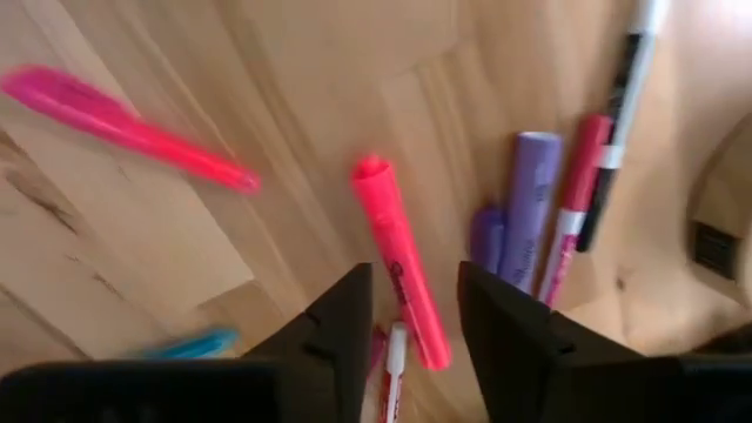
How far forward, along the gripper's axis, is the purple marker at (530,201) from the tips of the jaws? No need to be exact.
Approx. 7 centimetres.
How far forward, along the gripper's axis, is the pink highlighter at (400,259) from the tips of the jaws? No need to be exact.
Approx. 6 centimetres.
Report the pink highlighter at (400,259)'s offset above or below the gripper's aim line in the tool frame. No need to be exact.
3 centimetres down.
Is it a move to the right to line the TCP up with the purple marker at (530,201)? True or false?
True.
